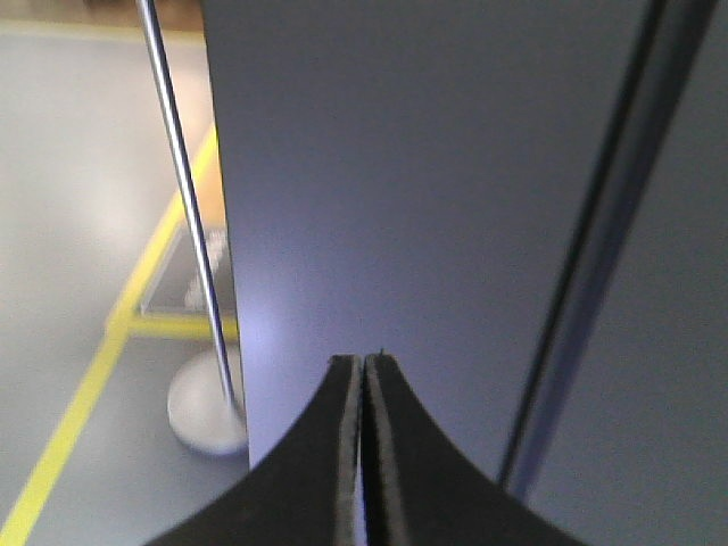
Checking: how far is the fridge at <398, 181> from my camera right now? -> 50.5 centimeters
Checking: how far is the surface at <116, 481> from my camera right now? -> 122.0 centimeters
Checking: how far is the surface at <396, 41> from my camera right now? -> 42.5 centimeters
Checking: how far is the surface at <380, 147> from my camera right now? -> 48.6 centimeters
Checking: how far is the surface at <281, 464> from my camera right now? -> 7.6 centimeters
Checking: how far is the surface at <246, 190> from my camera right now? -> 52.2 centimeters
